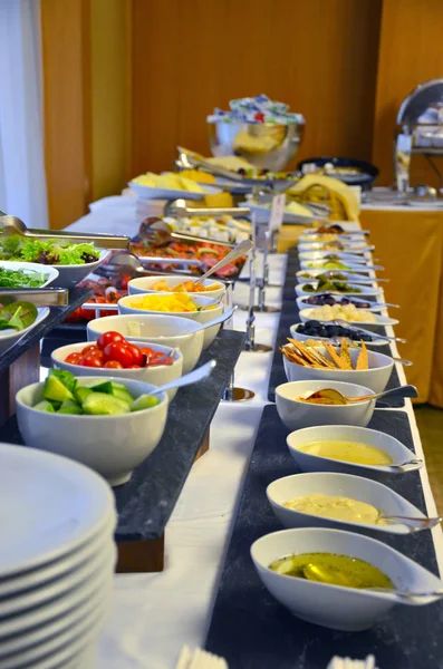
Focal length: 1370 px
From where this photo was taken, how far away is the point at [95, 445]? Roughly 149 cm.
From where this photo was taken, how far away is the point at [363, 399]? Roughly 191 cm.
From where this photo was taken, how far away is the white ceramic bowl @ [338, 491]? Roughly 164 cm.
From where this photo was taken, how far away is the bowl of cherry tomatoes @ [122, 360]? Roughly 167 cm.
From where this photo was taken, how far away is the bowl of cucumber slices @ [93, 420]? Roughly 148 cm.
